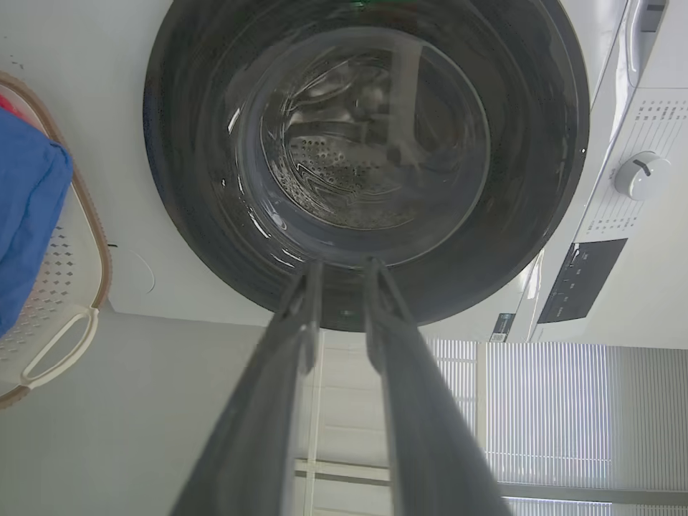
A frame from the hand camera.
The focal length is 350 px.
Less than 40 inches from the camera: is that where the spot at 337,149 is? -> Yep.
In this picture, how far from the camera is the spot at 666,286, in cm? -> Maybe 54.6 centimeters.
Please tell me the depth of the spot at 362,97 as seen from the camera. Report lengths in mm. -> Roughly 426 millimeters from the viewpoint.
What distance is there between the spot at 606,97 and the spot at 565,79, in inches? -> 3.0 inches or so.
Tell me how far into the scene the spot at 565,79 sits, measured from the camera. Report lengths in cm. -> Around 33.1 centimeters.
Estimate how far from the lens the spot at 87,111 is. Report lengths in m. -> I'd say 0.429 meters.
